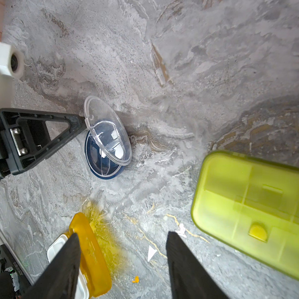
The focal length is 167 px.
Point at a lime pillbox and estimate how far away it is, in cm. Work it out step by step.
Pixel: (283, 220)
Edges: (272, 267), (297, 168)
Size in pixels = sqrt((297 - 272)^2 + (267 - 168)^2) = 102 px
Physical size: about 6.8 cm
Depth = focal length * physical size / size in pixels = 167 * 6.8 / 102 = 11.1 cm
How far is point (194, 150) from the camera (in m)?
0.17
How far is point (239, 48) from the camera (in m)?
0.15
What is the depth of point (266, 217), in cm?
12.1
